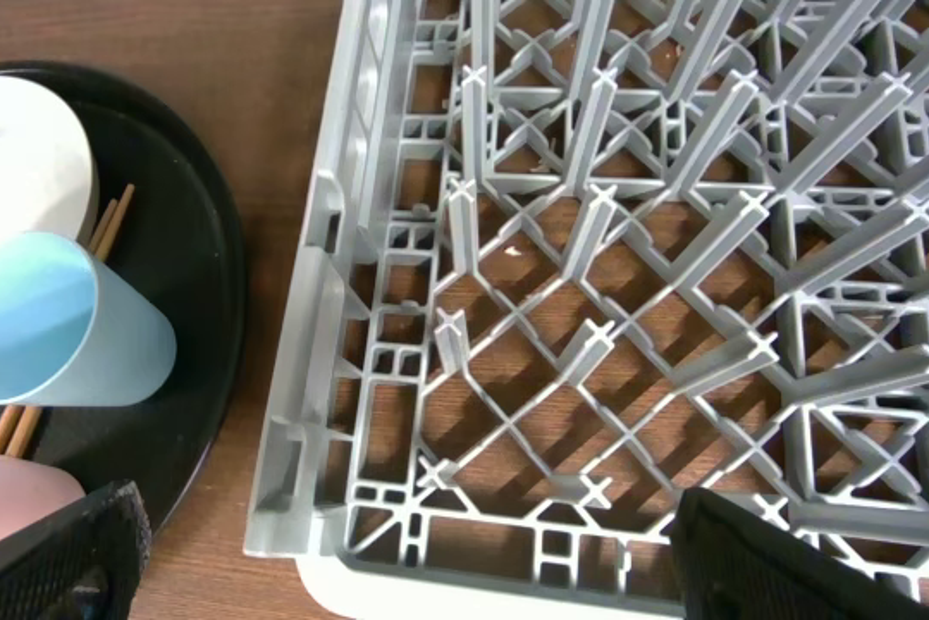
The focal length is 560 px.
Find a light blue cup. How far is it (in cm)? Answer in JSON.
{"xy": [54, 336], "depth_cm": 28.4}
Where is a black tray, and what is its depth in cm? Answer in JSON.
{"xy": [141, 441], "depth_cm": 29.9}
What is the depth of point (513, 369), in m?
0.287
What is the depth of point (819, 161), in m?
0.256
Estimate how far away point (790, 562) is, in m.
0.067
